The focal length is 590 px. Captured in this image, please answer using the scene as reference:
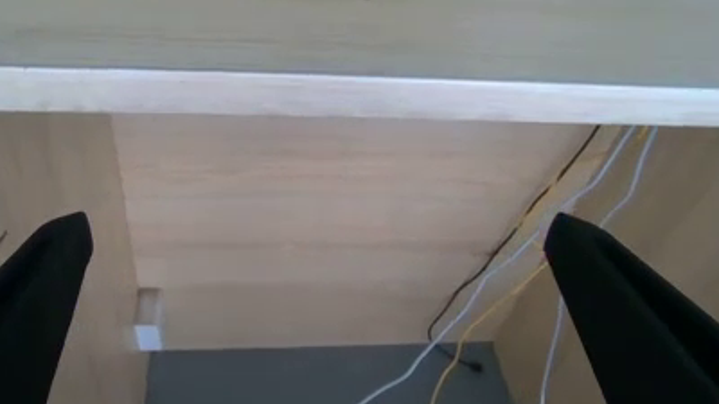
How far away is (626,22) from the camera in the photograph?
0.903ft

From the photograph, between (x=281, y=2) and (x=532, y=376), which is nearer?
(x=281, y=2)

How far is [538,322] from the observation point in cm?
113.0

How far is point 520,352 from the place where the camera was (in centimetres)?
118.6

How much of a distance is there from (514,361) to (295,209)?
1.868ft

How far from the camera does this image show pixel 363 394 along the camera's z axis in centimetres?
114.9

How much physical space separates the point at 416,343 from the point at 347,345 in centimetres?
14.5

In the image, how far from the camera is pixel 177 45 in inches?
7.97

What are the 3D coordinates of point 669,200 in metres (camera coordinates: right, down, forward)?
(0.410, 0.001, 0.860)

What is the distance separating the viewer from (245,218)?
92.8cm

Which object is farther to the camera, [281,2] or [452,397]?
[452,397]

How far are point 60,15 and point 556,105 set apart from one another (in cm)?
17.9

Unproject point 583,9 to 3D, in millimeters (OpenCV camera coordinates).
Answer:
(95, -82, 281)

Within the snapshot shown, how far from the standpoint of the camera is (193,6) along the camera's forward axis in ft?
0.755

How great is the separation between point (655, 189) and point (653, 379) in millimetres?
862

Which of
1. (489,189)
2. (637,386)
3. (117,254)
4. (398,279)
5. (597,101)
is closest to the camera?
(637,386)

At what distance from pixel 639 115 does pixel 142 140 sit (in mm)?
687

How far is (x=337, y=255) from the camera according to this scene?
3.375 ft

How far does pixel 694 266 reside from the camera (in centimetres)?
81.8

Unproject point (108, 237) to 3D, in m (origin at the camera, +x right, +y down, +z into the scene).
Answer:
(-0.316, 0.045, 0.725)

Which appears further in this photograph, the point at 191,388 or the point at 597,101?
the point at 191,388

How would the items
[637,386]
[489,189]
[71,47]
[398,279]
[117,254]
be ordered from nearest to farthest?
1. [637,386]
2. [71,47]
3. [117,254]
4. [489,189]
5. [398,279]

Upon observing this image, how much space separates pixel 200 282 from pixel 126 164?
0.280 m
